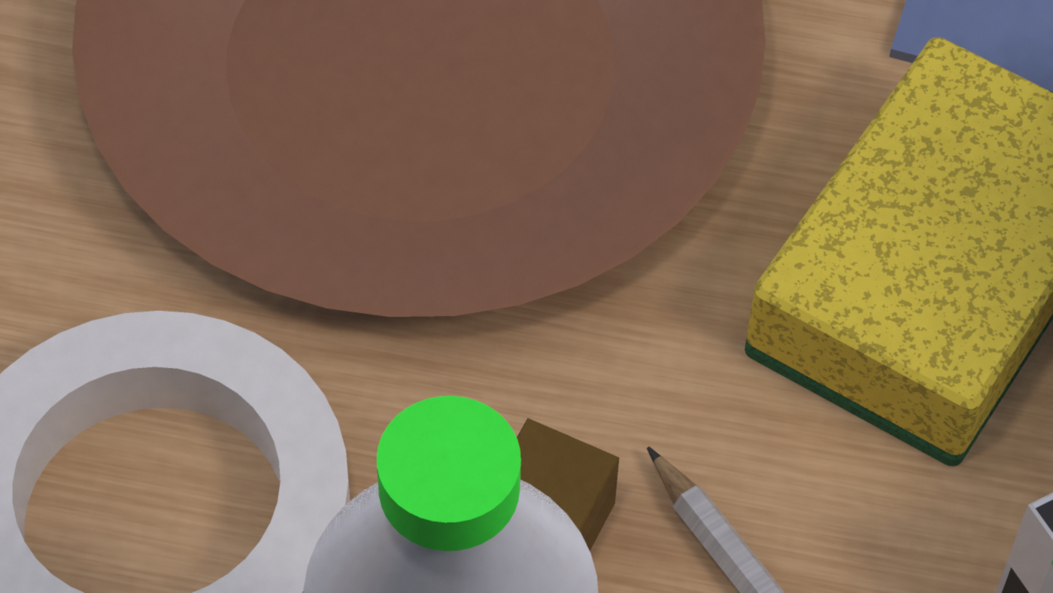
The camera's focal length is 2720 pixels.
**Question:** How far back from the lens is the sponge @ [922, 258] (millimeters)? Leave out the unit.
**Answer:** 802

**Question:** If I'm looking through this camera, how far away is the spot at [80, 181] (millimeters)? Leave out the unit.
**Answer:** 857

**Question:** What's the depth of the spot at [887, 198] in this frame (millimeters)? Leave out the unit.
**Answer:** 813

**Question:** Camera-to-spot at [151, 389] range (millimeters)? Leave out the unit.
**Answer:** 804

**Question:** Any idea how far the sponge @ [922, 258] is from the spot at [965, 44] (millimeters)? Leave out the unit.
**Answer:** 113

**Question:** depth of the spot at [489, 188]
Use millimeters. Leave out the unit.
**Answer:** 853

**Question:** What's the distance to the spot at [259, 274] from the camera position (millimeters)? Leave out the unit.
**Answer:** 813

